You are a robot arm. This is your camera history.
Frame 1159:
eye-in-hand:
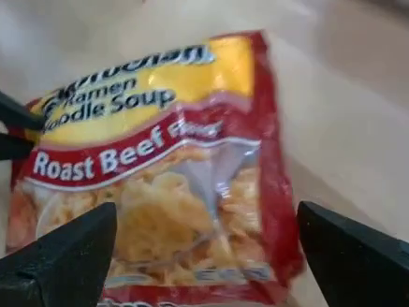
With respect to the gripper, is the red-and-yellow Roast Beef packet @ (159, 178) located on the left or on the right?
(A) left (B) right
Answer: A
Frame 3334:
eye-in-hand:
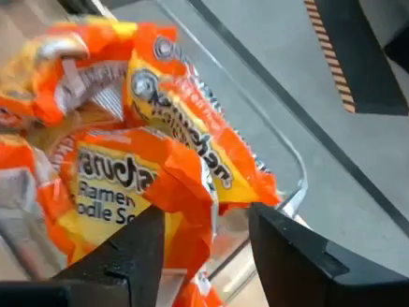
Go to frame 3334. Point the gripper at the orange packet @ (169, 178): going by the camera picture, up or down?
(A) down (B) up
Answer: B
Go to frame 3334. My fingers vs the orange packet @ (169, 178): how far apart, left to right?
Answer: 1.6 centimetres left
